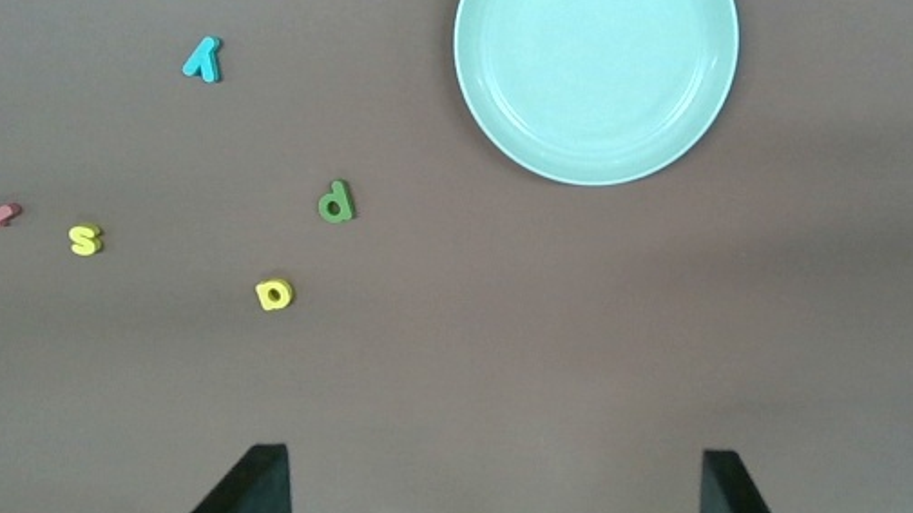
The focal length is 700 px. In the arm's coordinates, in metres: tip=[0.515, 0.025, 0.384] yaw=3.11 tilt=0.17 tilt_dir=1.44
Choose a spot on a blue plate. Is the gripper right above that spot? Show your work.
Blue plate: pixel (598, 42)
Going straight down, the gripper lands at: (536, 150)
Error right in the image ≈ 0.047 m
Error up in the image ≈ 0.079 m
Image right, in the arm's axes = (cos(yaw), sin(yaw)) = (cos(3.11), sin(3.11)) = (-1.000, 0.032)
Image up, in the arm's axes = (-sin(yaw), cos(yaw)) = (-0.032, -1.000)
Move = error right · image right + error up · image up = 0.047 · (-1.000, 0.032) + 0.079 · (-0.032, -1.000) = (-0.050, -0.077) m
Target = tip + move = (0.515, 0.025) + (-0.050, -0.077) = (0.465, -0.052) m
Length of the move = √((-0.050)² + (-0.077)²) = 0.092 m
Lined up (within 0.02 m)? 0.092 ≥ 0.02, so no
